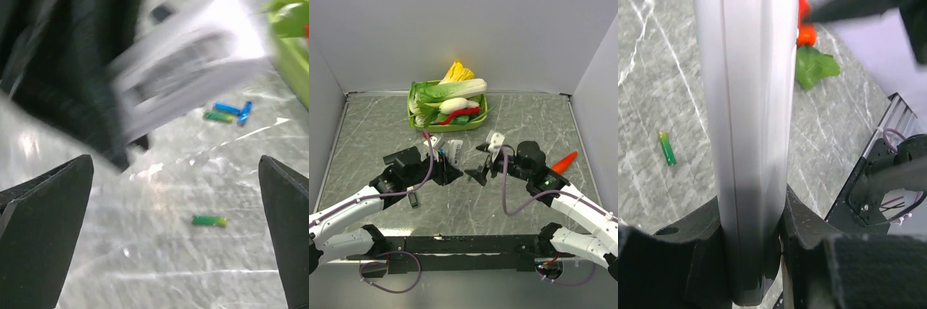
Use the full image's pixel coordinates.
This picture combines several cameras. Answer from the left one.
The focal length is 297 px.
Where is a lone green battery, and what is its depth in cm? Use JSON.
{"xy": [209, 221], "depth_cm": 37.1}
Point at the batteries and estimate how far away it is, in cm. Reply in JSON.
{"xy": [227, 109], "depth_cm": 45.4}
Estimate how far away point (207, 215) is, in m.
0.383
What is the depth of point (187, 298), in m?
0.336
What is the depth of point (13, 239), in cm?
8.3
